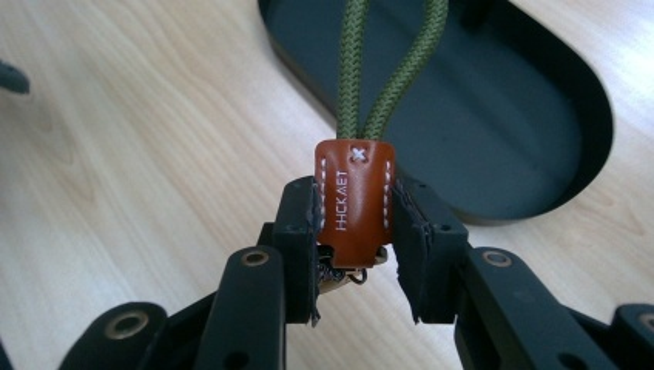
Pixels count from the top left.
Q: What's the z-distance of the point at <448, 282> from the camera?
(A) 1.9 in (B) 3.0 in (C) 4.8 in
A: (B)
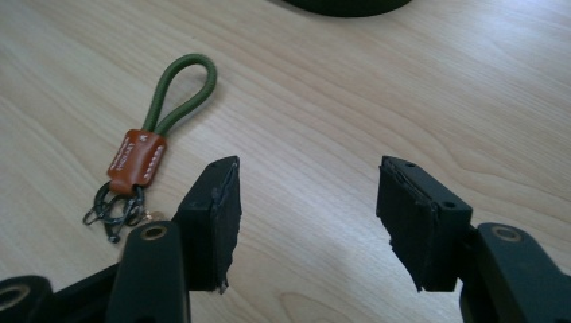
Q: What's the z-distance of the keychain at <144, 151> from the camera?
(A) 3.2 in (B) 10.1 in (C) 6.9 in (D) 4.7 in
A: (C)
